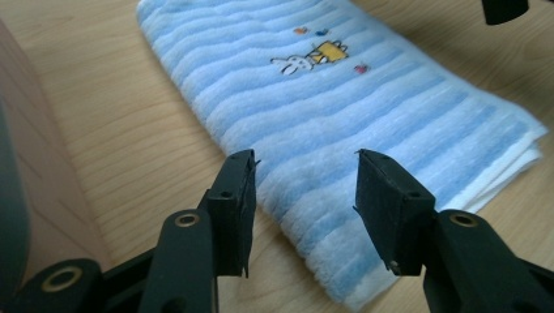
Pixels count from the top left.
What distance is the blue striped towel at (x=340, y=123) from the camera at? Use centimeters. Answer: 16.1 cm
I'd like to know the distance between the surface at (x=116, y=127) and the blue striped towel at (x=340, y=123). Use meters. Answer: 0.135 m
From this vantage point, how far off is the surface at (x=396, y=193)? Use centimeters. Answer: 7.3 cm
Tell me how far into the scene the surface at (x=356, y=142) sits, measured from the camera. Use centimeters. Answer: 15.4 cm
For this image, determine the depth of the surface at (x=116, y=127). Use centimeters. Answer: 17.3 cm
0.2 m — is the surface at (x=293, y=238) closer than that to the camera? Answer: Yes
